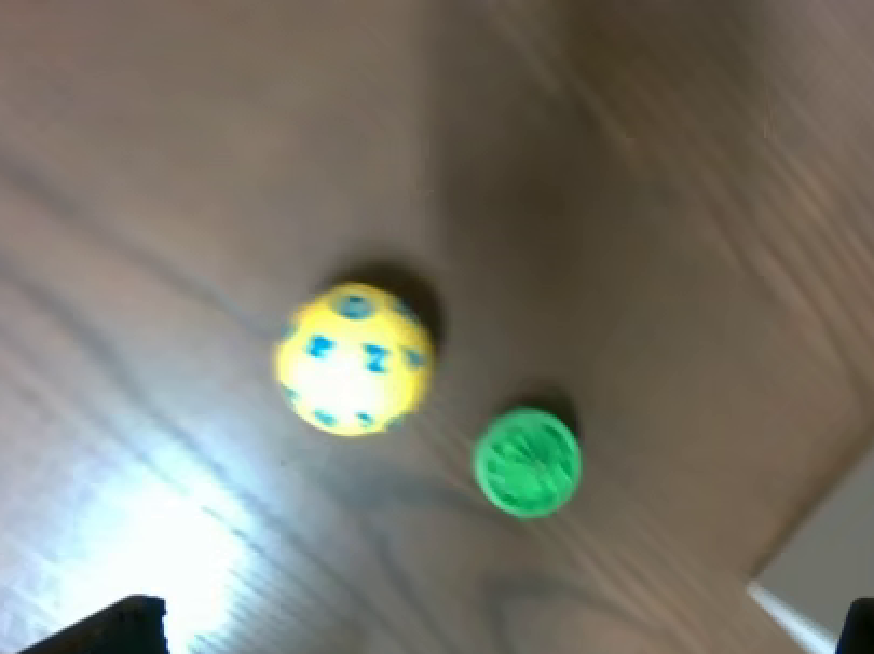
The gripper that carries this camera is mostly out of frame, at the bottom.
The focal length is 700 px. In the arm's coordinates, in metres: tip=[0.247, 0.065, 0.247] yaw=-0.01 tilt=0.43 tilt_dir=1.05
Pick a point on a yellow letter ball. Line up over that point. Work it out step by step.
Yellow letter ball: pixel (354, 355)
Spot straight below the gripper: (381, 428)
Error right in the picture ≈ -0.011 m
Error up in the picture ≈ 0.032 m
Picture right, in the arm's axes = (cos(yaw), sin(yaw)) = (cos(-0.01), sin(-0.01)) = (1.000, -0.010)
Picture up, in the arm's axes = (-sin(yaw), cos(yaw)) = (0.010, 1.000)
Move = error right · picture right + error up · picture up = -0.011 · (1.000, -0.010) + 0.032 · (0.010, 1.000) = (-0.011, 0.032) m
Goal = tip + move = (0.247, 0.065) + (-0.011, 0.032) = (0.236, 0.097) m
Length of the move = √((-0.011)² + 0.032²) = 0.034 m
Lined up before the move (within 0.02 m)? 0.034 ≥ 0.02, so no
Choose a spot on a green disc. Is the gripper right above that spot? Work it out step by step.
Green disc: pixel (527, 462)
Spot straight below the gripper: (381, 428)
Error right in the picture ≈ 0.072 m
Error up in the picture ≈ -0.021 m
Picture right, in the arm's axes = (cos(yaw), sin(yaw)) = (cos(-0.01), sin(-0.01)) = (1.000, -0.010)
Picture up, in the arm's axes = (-sin(yaw), cos(yaw)) = (0.010, 1.000)
Move = error right · picture right + error up · picture up = 0.072 · (1.000, -0.010) + (-0.021) · (0.010, 1.000) = (0.072, -0.022) m
Goal = tip + move = (0.247, 0.065) + (0.072, -0.022) = (0.319, 0.043) m
Length of the move = √(0.072² + (-0.022)²) = 0.075 m
Lined up (within 0.02 m)? 0.075 ≥ 0.02, so no
